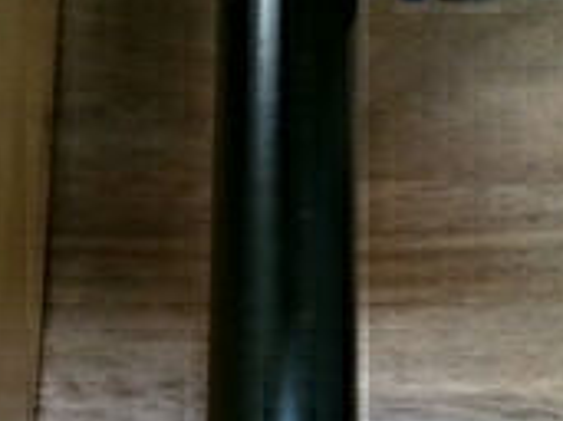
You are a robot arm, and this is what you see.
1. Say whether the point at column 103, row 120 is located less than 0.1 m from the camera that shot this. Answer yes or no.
no
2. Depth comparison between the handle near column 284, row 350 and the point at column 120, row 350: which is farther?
The point at column 120, row 350 is the farther one.
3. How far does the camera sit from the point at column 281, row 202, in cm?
14.5 cm, roughly.
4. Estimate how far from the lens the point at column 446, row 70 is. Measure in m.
Estimated at 0.222 m.
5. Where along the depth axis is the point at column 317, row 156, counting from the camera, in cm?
It's about 14.7 cm away.
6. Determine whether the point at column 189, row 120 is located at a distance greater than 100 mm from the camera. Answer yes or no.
yes
